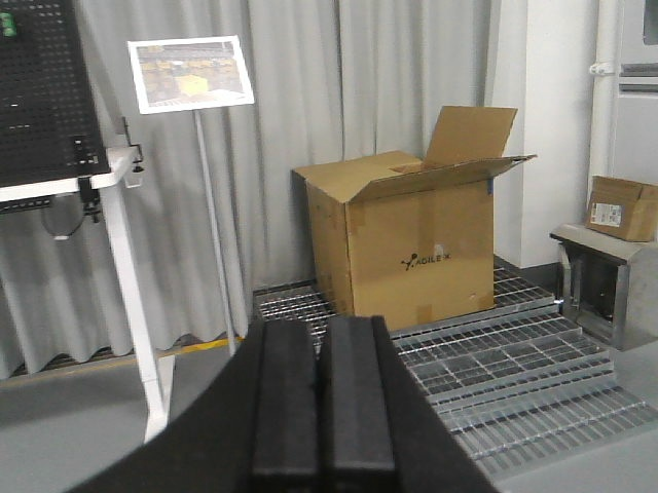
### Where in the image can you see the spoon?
I can't answer that: there isn't a spoon in the photo.

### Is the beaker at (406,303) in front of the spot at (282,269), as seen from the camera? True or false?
I can't see the beaker here.

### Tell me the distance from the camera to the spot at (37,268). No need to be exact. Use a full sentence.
The image puts the spot at (37,268) at a depth of 6 ft.

